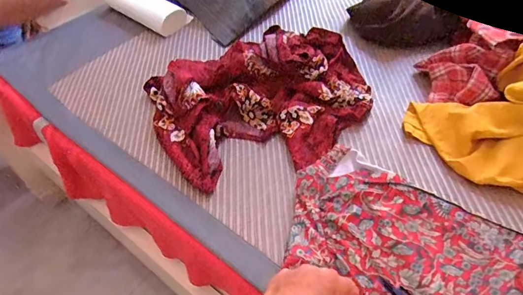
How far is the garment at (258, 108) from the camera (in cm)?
62.5
